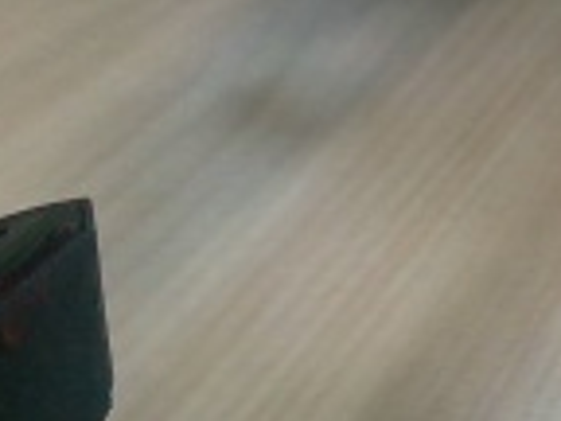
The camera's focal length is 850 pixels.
[request] What depth would a depth sensor at the camera report for the spot at pixel column 504, row 83 (metres)? Answer in JSON.
[reply] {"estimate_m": 0.23}
[request] Measure the straight-line distance from the spot at pixel column 325, row 56 to the spot at pixel column 481, row 114. I need it in metres. Answer in JSON.
[reply] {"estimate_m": 0.05}
[request] depth of the spot at pixel column 481, row 114
I need it in metres. Answer in JSON.
[reply] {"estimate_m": 0.23}
[request] Tell me the distance from the viewpoint to the spot at pixel column 185, row 185. I need it in metres. Answer in JSON.
[reply] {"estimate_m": 0.21}
[request] What distance separates the spot at pixel column 185, row 185 from the spot at pixel column 457, row 302 (metres)? Answer in JSON.
[reply] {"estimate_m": 0.07}
